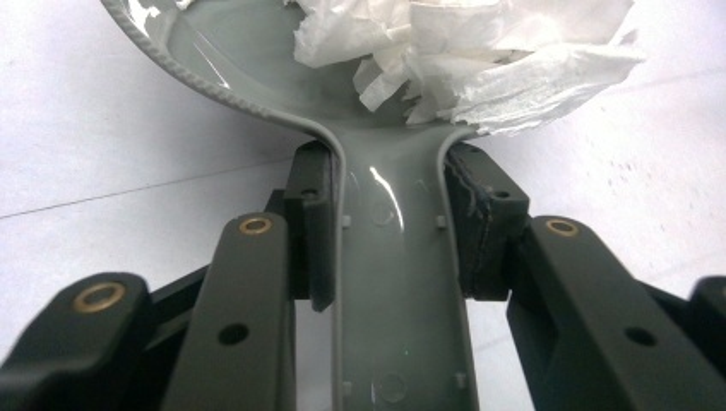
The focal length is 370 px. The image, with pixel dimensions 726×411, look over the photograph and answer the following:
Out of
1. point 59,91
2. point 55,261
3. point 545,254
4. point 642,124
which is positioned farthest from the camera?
point 642,124

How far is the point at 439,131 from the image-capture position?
10.4 cm

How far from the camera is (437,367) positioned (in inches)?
2.92

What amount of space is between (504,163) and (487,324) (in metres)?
0.072

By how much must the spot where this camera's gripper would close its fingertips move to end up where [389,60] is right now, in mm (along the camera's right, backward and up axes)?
(3, -1, 38)

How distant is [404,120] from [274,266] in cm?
7.2

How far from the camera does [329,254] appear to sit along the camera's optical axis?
0.083 meters

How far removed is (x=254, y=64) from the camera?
0.122 meters

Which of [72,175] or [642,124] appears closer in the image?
[72,175]

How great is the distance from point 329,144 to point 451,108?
0.036m

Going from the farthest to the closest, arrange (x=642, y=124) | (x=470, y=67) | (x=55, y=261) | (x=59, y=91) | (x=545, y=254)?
(x=642, y=124) → (x=59, y=91) → (x=55, y=261) → (x=470, y=67) → (x=545, y=254)

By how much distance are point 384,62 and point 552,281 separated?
0.251 ft

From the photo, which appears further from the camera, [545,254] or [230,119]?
[230,119]

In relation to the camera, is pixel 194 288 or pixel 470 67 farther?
pixel 470 67

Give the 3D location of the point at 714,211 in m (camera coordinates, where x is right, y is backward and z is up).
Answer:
(0.166, -0.174, -0.003)

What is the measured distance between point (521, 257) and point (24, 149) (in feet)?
0.559

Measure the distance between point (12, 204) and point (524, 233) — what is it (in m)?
0.162

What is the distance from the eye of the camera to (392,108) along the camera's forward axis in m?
0.121

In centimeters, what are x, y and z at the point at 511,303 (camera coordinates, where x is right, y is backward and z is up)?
(3.3, -8.2, -2.2)

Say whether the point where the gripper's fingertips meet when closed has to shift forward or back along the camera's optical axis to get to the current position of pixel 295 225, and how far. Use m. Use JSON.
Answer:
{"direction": "back", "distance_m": 0.026}

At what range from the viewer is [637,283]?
62 mm

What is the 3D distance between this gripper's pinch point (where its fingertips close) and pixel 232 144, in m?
0.074

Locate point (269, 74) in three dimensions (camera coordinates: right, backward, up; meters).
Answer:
(-0.031, -0.122, 0.043)

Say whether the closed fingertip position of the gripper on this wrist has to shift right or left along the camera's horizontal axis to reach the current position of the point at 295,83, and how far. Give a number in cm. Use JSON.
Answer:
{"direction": "left", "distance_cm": 2.7}

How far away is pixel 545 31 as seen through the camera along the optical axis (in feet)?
0.326

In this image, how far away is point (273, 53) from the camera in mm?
124

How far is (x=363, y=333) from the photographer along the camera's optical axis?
0.259 ft
